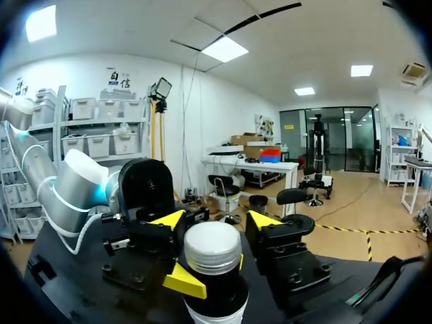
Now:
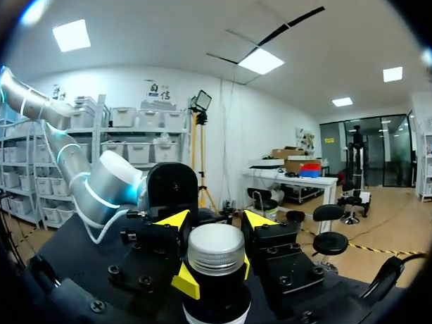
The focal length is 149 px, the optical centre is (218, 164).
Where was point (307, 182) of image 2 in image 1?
[268, 167]
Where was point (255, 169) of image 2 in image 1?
[214, 155]
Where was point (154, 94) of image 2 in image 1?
[114, 82]
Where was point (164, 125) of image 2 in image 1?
[124, 115]
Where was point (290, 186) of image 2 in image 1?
[251, 171]
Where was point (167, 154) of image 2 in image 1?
[126, 145]
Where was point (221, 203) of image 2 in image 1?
[183, 191]
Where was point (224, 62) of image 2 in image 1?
[188, 49]
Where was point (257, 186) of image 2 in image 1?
[218, 172]
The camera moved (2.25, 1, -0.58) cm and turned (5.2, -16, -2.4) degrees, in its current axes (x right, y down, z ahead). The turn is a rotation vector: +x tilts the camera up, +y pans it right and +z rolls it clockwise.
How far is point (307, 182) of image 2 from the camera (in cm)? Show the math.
Same point in image 1: (268, 167)
Lens distortion: too large to triangulate
Depth by eye ≈ 149.1 cm
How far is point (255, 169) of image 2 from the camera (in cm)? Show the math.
Same point in image 1: (214, 155)
Lens distortion: small
With the camera's turn undone = (214, 155) rotated by (-5.2, 16, 2.4) degrees = (257, 169)
Parallax in x = 257 - 255 = 2 px, too small to triangulate
Depth by eye ≈ 230.1 cm
